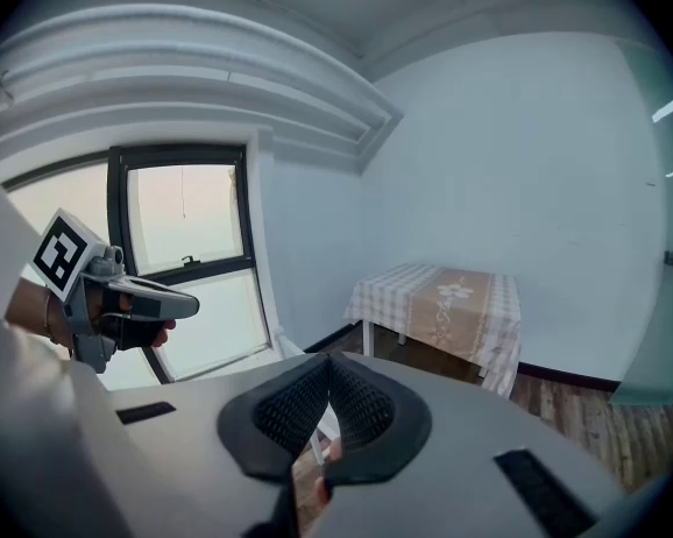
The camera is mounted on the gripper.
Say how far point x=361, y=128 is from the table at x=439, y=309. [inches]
64.2 inches
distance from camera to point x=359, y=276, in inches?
67.6 inches
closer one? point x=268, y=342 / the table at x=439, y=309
the table at x=439, y=309
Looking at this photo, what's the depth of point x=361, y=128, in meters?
1.357 meters
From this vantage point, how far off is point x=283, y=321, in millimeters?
1171 millimeters
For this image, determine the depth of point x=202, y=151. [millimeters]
859 millimeters
